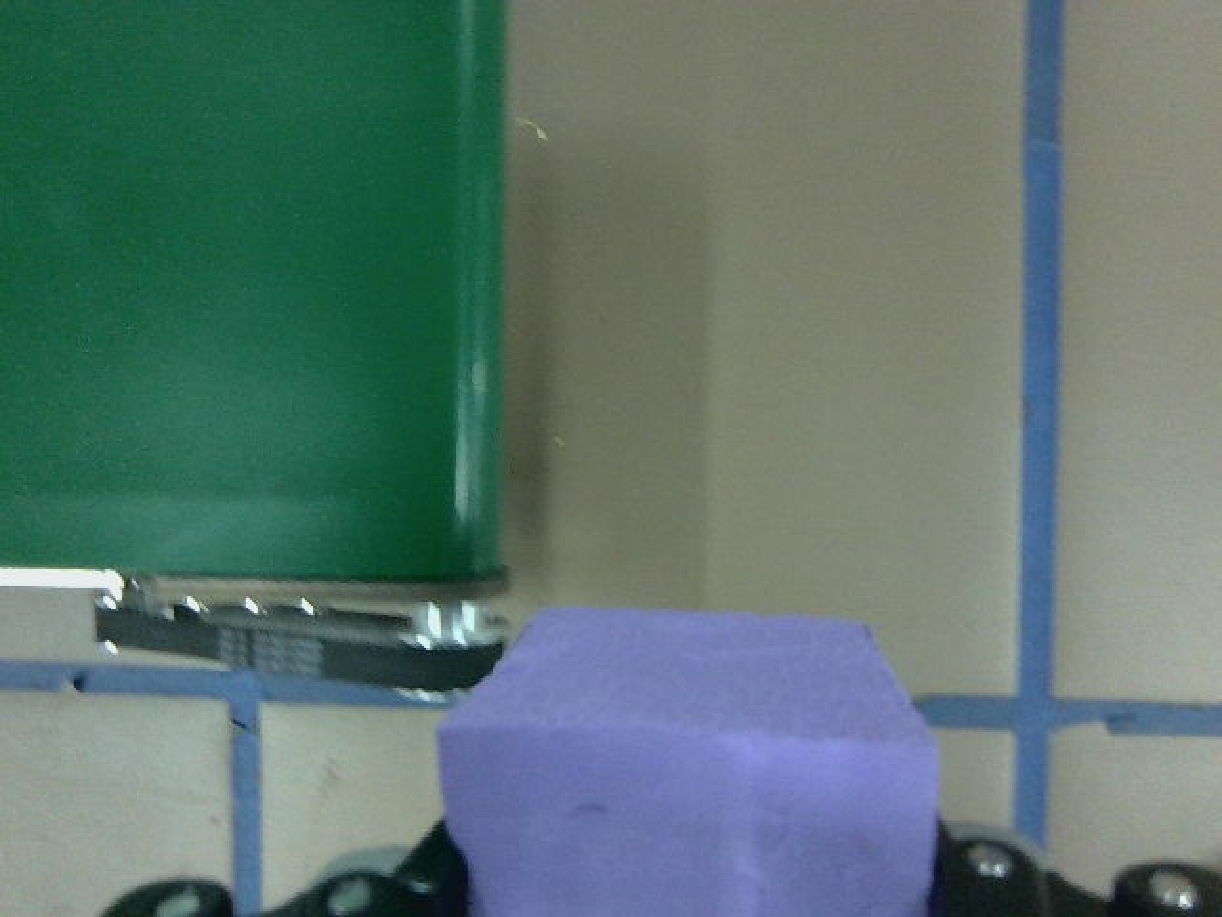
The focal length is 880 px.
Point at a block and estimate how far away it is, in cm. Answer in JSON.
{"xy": [686, 763], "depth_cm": 12.2}
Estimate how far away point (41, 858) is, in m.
0.299
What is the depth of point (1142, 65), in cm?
26.8
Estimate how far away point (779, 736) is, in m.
0.121
